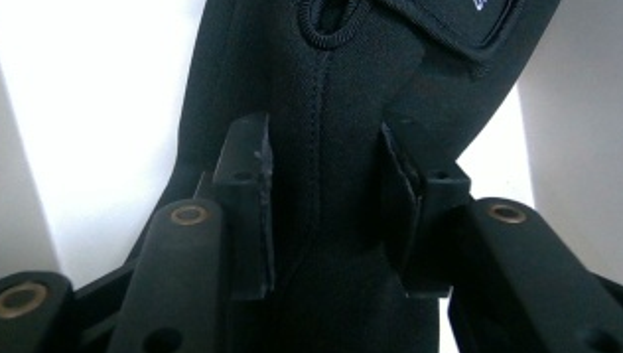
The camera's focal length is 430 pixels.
[request] Would you say the black glove at (340, 97) or point (482, 148) is farther from the camera?
[reply] Point (482, 148).
[request] Is point (525, 125) less than 38cm out from the lens? (yes/no)
[reply] Yes.
[request] Is point (192, 257) farther from the camera than point (36, 229), or is it the other way around?
[reply] Point (36, 229).
[request] Give me the range from the camera to point (89, 103). A rough figure will do.
[reply] ~14cm.
[request] I need the actual distance from point (192, 257) to the black glove at (340, 97), not the on-screen one. A rough figure will do.
[reply] ~5cm.
[request] What is the depth value of point (290, 213)? A rough figure will do.
[reply] ~10cm.
[request] What's the depth of point (215, 20) in this frame? A rough figure will do.
[reply] ~11cm.
